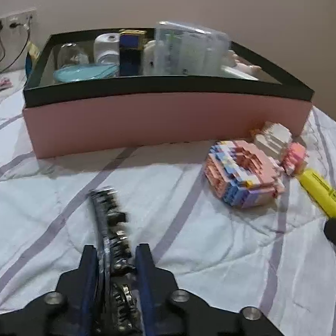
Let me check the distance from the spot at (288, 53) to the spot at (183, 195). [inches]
73.4 inches.
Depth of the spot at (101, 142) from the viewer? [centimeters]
17.5 centimeters.
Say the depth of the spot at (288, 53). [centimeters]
149.0 centimeters.
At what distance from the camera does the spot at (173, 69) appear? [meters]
0.178 meters.
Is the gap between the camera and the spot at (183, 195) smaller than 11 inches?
Yes.
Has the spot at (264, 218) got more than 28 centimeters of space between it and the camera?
No.
